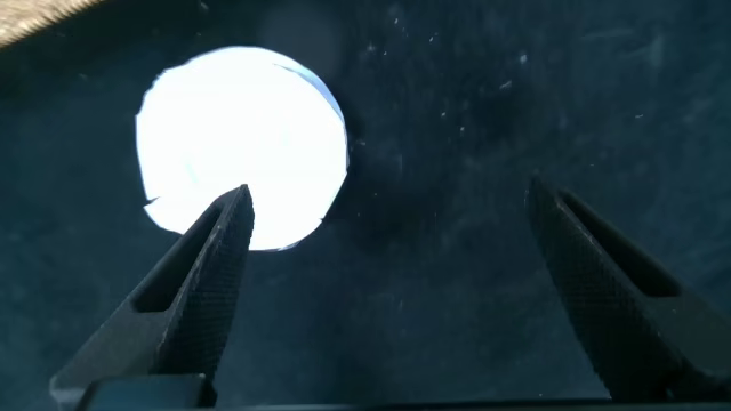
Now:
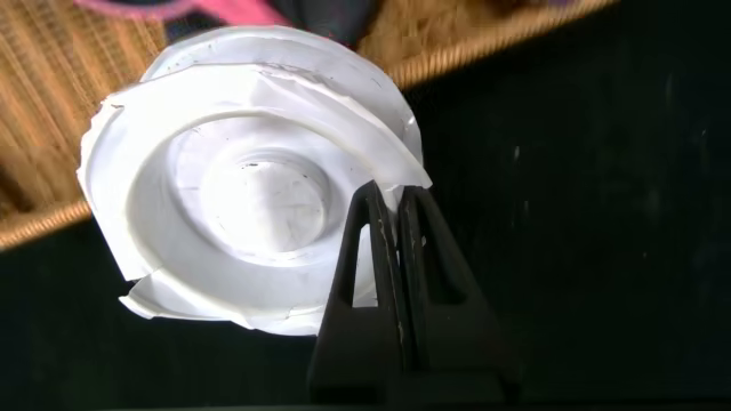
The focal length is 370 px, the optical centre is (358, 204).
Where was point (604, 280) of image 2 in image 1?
[600, 148]
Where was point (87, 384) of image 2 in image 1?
out of view
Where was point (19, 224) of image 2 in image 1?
out of view
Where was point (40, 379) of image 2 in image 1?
out of view
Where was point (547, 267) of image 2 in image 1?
[544, 136]
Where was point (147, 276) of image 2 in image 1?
moved
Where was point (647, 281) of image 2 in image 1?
[641, 147]
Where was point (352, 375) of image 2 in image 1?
on the gripper
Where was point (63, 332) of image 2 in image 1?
out of view
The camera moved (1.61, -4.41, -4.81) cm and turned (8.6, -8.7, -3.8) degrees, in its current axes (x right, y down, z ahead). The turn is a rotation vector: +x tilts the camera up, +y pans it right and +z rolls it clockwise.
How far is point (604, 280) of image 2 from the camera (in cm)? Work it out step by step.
Match in image 1: (600, 148)
Lens distortion: small
With the camera's turn undone = (600, 148) rotated by (-8.6, 8.7, 3.8) degrees = (689, 221)
Parallax in x = 689 - 604 = 85 px
Pixels from centre = 689 - 358 = 331 px
Depth = (focal length * move right - pixels from centre * move ahead) / parallax = (370 * 1.61 - 331 * (-4.81)) / 85 = (595.7 - (-1592.11)) / 85 = 2187.81 / 85 = 25.7 cm
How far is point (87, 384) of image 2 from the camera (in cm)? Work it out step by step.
Match in image 1: out of view, so can't triangulate
Depth by eye ~ 30.5 cm
